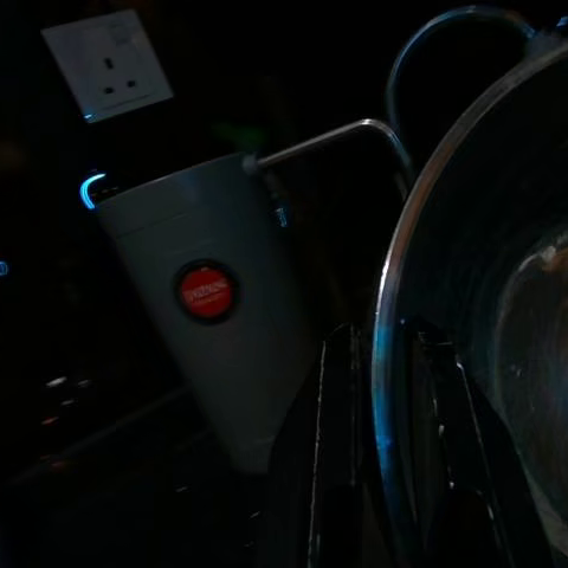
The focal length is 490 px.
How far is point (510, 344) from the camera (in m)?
0.13
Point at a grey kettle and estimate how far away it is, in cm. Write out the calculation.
Position in the image: (214, 333)
Edges: (167, 345), (296, 277)
Size in the image = √((296 - 167)² + (345 - 277)²) = 146 px
Real size ≈ 11.5 cm
Depth = focal length · real size / size in the image = 490 · 11.5 / 146 = 38.6 cm
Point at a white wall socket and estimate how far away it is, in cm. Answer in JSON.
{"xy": [108, 65], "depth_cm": 40.1}
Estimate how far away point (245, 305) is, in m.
0.37
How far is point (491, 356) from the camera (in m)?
0.13
